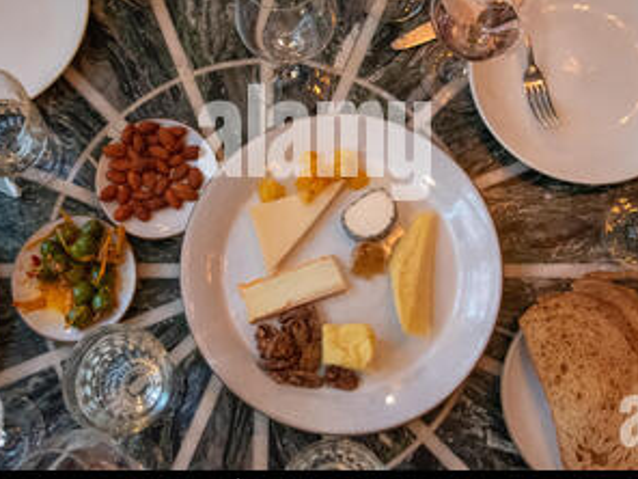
The distance from the camera to the small bowl with olives is 73.9 centimeters.
The knife at (427, 26) sits 84.8 centimeters from the camera.
The physical width of the white dinner plate at (365, 300) comes out to 28.4 centimeters.
The breadth of the small bowl with olives is about 11.8 centimeters.
The white dinner plate at (365, 300) is at a depth of 76.1 centimeters.
